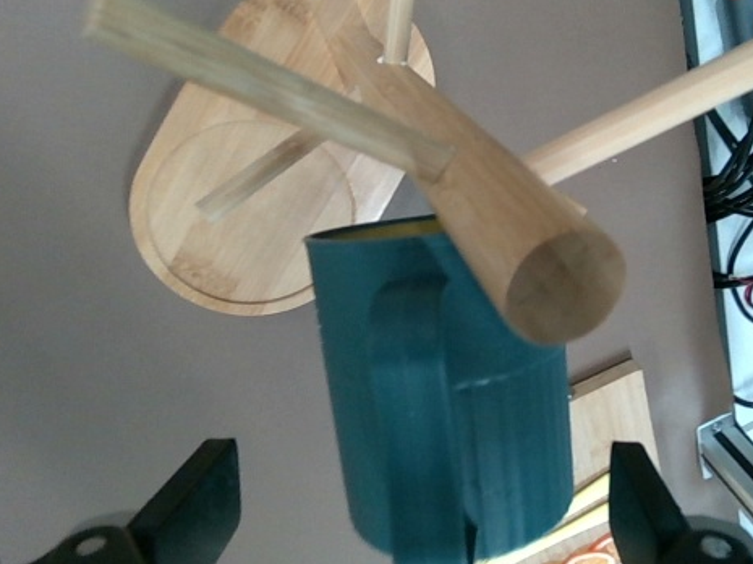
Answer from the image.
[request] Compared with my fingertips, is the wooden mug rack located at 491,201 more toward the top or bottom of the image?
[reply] Top
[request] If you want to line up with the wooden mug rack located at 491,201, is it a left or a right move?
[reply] Right
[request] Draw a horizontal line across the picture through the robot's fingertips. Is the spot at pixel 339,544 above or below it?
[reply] Below
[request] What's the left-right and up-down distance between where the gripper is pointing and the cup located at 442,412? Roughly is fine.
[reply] 0.01 m right; 0.02 m up
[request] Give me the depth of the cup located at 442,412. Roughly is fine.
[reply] Approx. 0.15 m
